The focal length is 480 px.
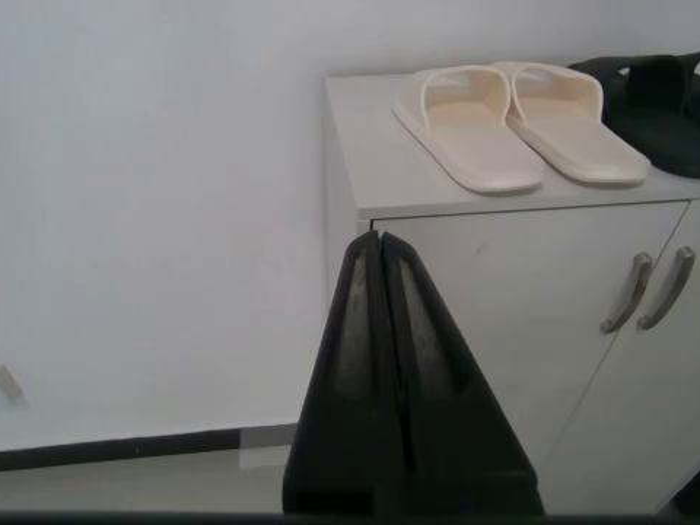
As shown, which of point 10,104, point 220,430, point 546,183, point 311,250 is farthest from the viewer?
point 220,430

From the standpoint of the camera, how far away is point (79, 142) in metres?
0.521

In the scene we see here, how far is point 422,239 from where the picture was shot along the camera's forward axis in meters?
0.323

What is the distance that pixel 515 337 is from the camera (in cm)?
41.2

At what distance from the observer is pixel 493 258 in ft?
1.140

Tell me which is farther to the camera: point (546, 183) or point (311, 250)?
point (311, 250)

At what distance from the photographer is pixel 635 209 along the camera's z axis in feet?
1.125

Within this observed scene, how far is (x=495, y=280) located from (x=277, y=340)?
46.2 cm

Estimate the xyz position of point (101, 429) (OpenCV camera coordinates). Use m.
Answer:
(-0.443, 0.297, 0.827)

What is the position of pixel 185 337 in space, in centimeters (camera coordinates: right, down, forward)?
(-25.1, 11.4, 71.8)

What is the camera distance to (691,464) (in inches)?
25.48

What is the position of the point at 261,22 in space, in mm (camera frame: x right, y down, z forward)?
(-91, -246, 483)

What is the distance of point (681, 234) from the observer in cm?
36.7

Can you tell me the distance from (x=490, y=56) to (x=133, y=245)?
1.622ft

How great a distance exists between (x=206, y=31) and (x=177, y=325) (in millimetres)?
413

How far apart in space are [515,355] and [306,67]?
36.5 cm

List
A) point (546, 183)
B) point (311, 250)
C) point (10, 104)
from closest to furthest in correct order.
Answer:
1. point (546, 183)
2. point (10, 104)
3. point (311, 250)

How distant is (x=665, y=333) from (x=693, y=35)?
38.0cm

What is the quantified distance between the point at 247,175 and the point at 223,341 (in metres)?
0.289

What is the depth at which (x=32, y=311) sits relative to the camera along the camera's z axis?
647 mm

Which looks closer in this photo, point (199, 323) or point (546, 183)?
point (546, 183)

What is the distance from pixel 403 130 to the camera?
1.284 ft

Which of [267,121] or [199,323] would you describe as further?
[199,323]
